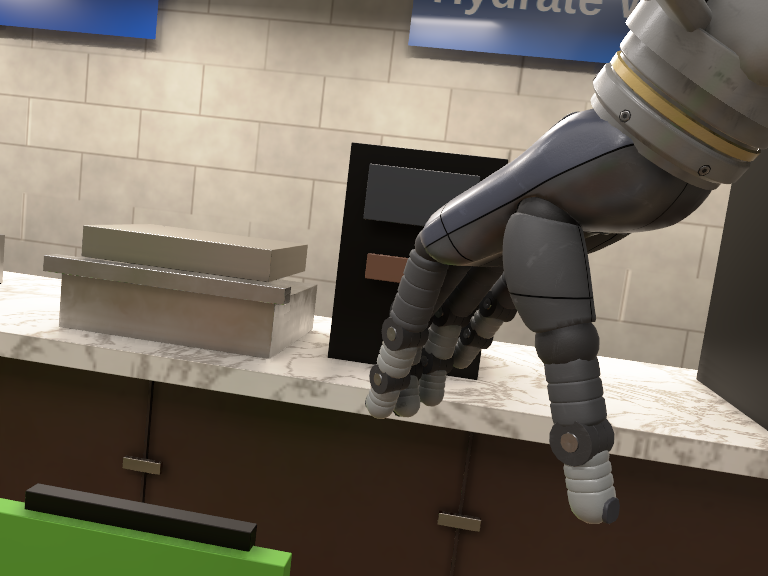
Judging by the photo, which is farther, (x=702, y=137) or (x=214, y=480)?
(x=214, y=480)

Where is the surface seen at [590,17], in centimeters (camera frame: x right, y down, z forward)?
(81.8, -107.1, 260.5)

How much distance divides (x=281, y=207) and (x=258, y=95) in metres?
0.497

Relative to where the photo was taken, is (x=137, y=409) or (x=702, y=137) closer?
(x=702, y=137)

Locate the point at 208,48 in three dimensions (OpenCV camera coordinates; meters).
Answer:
(-0.772, -1.053, 2.893)

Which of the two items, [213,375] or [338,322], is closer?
[213,375]

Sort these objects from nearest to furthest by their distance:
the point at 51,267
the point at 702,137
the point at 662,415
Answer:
the point at 702,137 → the point at 662,415 → the point at 51,267

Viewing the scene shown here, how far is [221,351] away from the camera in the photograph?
5.239ft

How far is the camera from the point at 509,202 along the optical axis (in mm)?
243

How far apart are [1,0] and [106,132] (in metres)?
0.725

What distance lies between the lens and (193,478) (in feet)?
5.456

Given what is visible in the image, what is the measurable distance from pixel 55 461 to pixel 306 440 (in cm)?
67.6

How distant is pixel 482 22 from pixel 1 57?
2.189m

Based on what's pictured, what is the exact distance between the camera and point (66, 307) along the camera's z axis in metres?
1.640

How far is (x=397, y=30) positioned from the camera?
2.775m

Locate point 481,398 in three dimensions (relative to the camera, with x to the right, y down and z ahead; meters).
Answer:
(0.216, 0.245, 1.461)

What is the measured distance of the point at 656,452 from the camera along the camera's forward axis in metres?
1.362

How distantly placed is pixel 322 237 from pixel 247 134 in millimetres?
563

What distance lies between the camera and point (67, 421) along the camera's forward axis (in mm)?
1695

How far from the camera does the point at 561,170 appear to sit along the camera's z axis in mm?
225

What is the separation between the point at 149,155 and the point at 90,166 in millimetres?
293

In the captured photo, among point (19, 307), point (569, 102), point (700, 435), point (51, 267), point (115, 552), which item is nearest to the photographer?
point (115, 552)

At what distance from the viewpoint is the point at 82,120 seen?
3.006m
